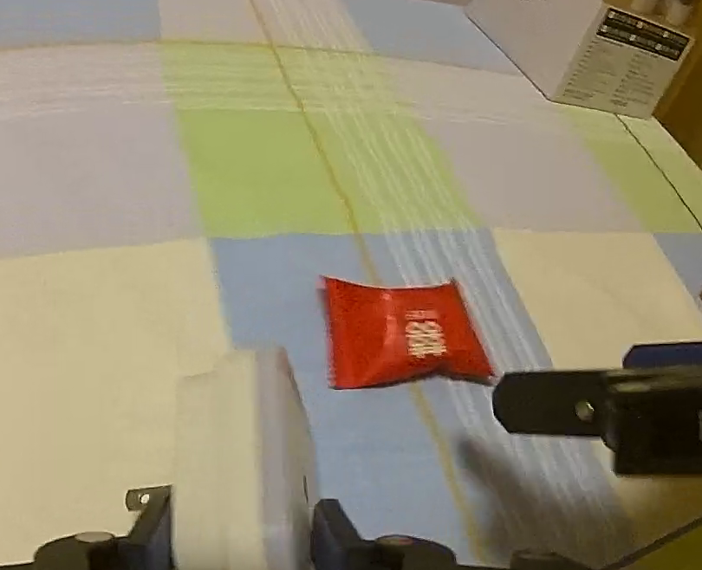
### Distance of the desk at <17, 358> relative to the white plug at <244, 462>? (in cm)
Estimated: 12 cm.

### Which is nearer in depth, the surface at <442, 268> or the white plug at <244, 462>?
the white plug at <244, 462>

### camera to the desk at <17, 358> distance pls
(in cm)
20 cm from the camera.

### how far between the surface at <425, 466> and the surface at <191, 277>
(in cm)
Best guess: 12 cm.

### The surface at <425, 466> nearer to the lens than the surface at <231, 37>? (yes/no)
yes

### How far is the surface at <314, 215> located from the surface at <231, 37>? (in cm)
I get 17 cm.

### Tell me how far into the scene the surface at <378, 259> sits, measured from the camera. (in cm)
Close to 29 cm.

